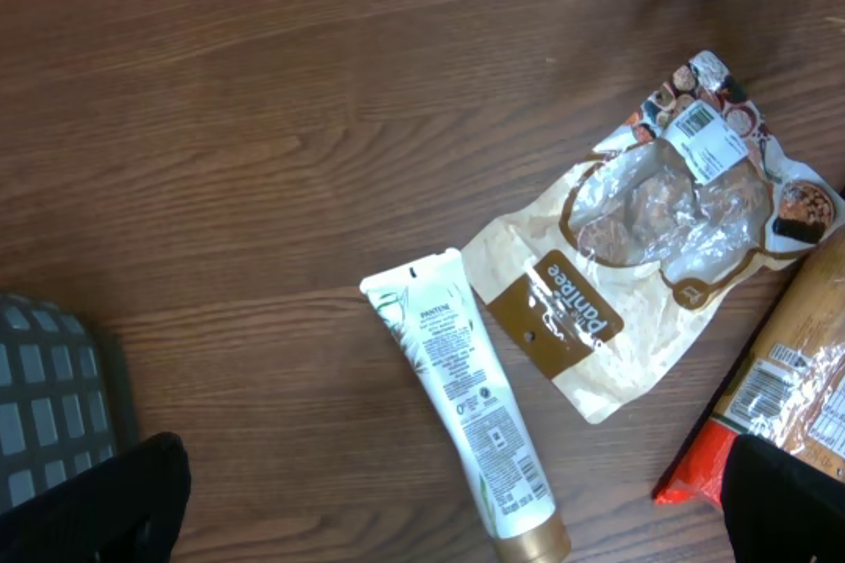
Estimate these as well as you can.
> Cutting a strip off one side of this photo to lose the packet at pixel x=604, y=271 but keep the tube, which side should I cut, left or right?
right
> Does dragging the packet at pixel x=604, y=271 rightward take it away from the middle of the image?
yes
